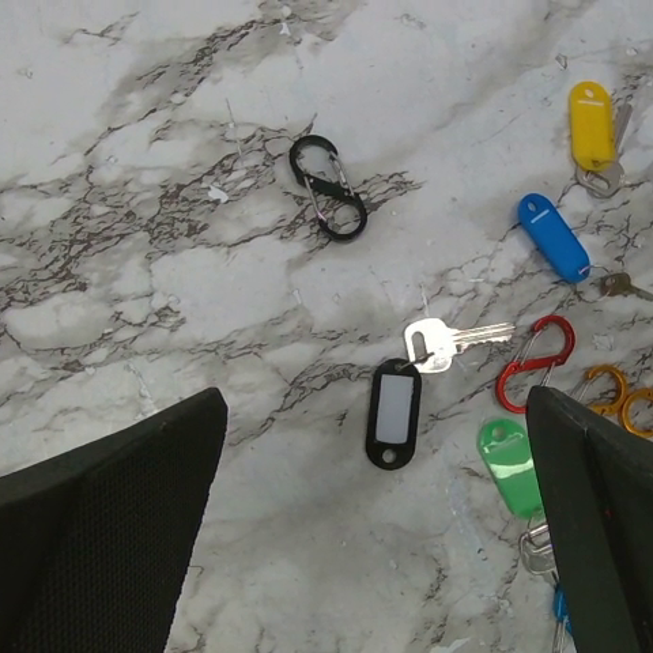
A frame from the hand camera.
If someone pokes the right side of the bare metal key located at 444,343 from the camera's perspective, does it slide farther or closer with respect to the yellow-tagged key located at 592,121? farther
If this photo were rotated 180 degrees, would the bare metal key located at 444,343 end up to the left or right of the yellow-tagged key located at 592,121? right
Which half of the photo would you search to find the blue-tagged key located at 540,218, left or right? right
If you ran np.fliplr on the photo, which side would the blue-tagged key located at 540,218 appear on, right or left? left
